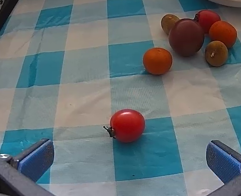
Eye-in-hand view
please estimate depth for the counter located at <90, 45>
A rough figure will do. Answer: 28 cm.
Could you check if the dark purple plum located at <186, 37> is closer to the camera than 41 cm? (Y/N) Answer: Y.
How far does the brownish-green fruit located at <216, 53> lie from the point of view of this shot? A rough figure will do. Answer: 23 cm.
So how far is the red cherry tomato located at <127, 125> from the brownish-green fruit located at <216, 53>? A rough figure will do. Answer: 13 cm.
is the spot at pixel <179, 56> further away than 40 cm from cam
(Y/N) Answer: N.
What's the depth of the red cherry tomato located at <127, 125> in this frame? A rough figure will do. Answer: 18 cm.
